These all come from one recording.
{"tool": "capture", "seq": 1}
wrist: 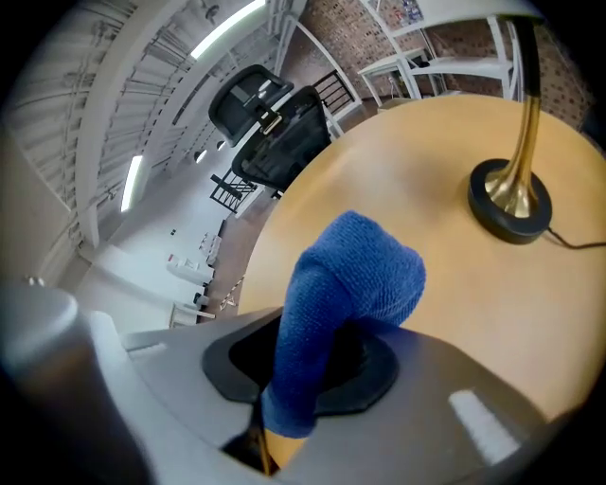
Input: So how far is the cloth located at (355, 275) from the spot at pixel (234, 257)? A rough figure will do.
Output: 116 inches
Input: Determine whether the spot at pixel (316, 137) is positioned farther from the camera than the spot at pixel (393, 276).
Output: yes
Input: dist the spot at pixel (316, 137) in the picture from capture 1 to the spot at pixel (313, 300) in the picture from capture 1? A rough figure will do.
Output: 32 inches
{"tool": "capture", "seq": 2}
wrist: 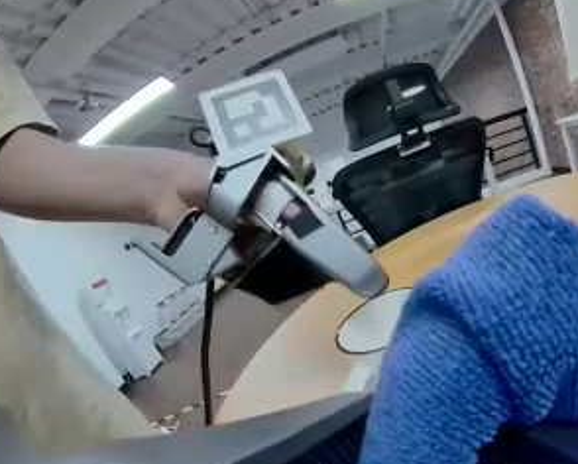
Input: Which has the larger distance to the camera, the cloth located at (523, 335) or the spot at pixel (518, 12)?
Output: the spot at pixel (518, 12)
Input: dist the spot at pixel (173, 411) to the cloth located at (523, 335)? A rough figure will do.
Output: 103 inches
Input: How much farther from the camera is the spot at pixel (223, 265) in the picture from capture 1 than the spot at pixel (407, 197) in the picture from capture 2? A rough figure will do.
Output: 76 inches
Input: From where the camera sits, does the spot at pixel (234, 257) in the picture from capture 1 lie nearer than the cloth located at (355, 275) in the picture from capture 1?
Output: no
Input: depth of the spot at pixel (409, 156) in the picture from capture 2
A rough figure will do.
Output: 32 inches
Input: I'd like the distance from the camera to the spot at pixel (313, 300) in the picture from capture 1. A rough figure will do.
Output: 3 inches
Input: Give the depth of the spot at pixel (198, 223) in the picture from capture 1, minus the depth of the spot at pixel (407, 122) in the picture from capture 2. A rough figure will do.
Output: 116 inches
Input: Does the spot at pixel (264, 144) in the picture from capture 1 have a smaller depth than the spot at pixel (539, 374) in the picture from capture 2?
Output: no
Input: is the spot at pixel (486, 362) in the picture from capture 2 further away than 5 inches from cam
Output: no
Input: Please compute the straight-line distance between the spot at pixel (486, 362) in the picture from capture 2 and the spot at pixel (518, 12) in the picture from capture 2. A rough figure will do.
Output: 164 inches
